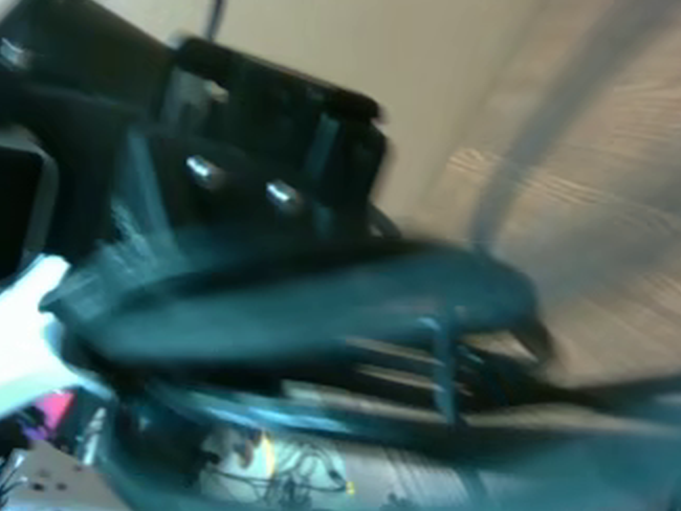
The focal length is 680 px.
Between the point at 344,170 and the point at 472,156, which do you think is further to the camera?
the point at 472,156

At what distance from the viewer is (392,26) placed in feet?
3.224

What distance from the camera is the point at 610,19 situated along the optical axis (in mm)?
808

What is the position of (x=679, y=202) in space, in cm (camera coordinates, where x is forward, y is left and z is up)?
(56.0, -28.0, 4.4)

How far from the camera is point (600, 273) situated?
603 millimetres

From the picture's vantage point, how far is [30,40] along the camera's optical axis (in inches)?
9.00

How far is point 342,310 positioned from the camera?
13.4 cm

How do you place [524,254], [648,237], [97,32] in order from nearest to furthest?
1. [97,32]
2. [648,237]
3. [524,254]

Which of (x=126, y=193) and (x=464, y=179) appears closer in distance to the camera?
(x=126, y=193)

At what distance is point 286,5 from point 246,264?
0.889 metres

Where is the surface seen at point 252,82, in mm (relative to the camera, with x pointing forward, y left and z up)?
(191, 25, 49)

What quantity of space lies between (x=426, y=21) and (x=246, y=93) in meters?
0.863

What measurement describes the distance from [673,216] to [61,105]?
0.512 meters

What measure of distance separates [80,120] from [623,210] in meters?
0.542

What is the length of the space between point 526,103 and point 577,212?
0.267 meters

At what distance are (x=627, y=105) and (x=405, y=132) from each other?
0.385 metres

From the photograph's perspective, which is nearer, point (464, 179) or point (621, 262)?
point (621, 262)

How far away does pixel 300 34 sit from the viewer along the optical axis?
0.966 meters

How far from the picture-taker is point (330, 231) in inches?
6.04

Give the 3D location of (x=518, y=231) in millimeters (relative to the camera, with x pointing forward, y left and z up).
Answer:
(754, -197, 27)

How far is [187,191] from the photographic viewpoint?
0.155 m

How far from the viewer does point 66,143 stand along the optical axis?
18.2 centimetres

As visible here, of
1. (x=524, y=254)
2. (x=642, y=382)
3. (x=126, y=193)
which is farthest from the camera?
(x=524, y=254)
